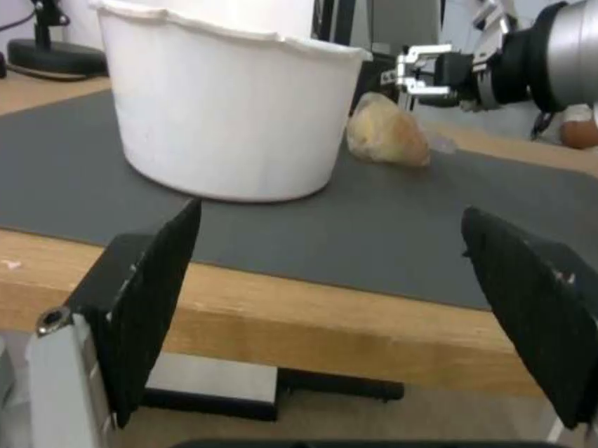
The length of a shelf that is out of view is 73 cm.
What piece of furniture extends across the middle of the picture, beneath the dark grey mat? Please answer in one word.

Table

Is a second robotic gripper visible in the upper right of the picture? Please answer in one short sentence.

Yes, a second robotic gripper is visible there.

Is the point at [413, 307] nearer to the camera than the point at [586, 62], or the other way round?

the point at [413, 307]

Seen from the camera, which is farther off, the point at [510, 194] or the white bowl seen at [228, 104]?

the point at [510, 194]

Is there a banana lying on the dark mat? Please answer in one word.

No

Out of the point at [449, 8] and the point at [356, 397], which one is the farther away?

the point at [449, 8]

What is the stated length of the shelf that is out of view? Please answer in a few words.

73 cm

